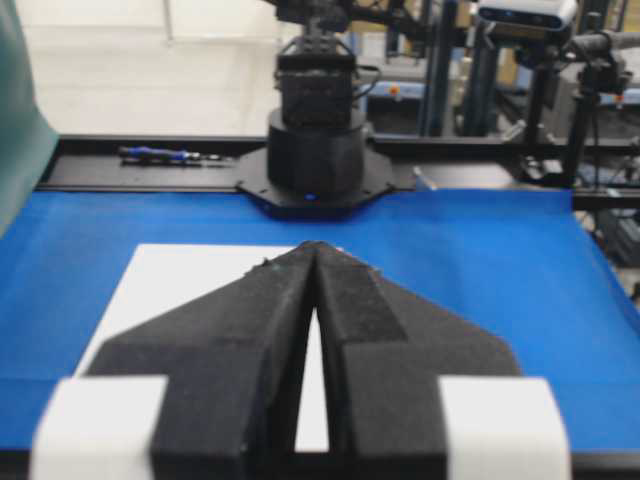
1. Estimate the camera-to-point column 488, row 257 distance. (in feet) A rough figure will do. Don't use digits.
Two feet
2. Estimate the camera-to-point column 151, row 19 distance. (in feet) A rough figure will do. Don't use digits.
Thirteen feet
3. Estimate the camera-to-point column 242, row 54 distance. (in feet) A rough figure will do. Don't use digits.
Twelve feet
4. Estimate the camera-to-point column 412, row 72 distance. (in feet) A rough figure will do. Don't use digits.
Eight feet
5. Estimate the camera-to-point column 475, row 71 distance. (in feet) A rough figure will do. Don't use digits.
Six feet
